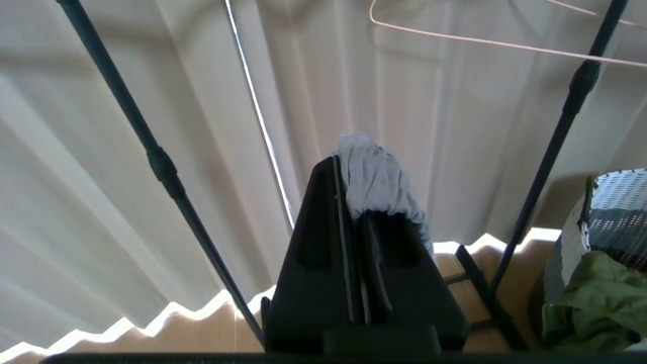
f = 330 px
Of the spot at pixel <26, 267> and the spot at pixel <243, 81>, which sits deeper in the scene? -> spot at pixel <26, 267>
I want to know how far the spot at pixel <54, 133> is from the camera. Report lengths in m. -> 0.64
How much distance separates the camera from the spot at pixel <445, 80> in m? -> 0.70
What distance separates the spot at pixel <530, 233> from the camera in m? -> 1.24
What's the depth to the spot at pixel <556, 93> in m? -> 0.80
